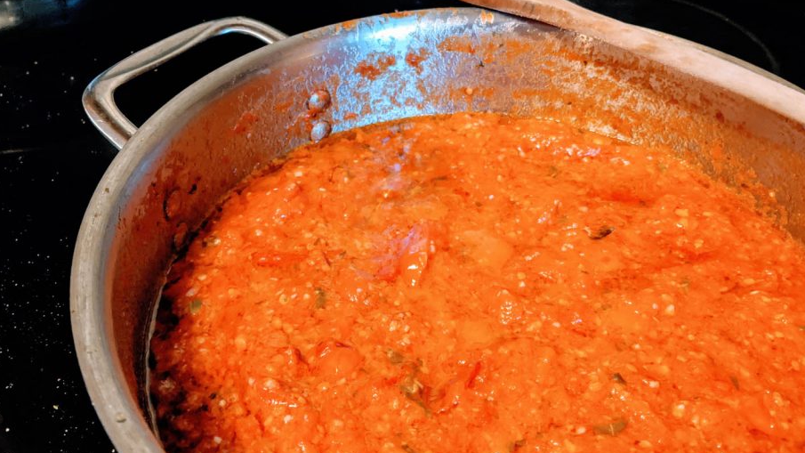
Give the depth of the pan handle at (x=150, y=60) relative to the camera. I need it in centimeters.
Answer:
56.1 cm
